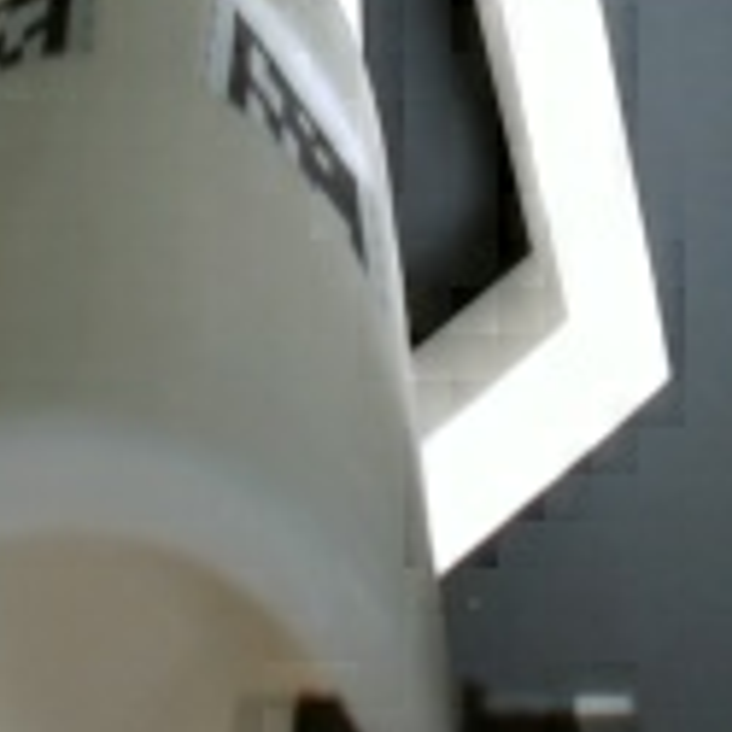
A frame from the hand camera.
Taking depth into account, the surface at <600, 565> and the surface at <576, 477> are 2 cm apart.
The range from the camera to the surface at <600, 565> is 26 cm.
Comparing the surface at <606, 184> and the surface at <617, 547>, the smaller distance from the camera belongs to the surface at <606, 184>.
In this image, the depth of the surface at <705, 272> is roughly 25 cm.
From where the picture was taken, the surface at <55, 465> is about 6 cm away.
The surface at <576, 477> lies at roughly 25 cm from the camera.
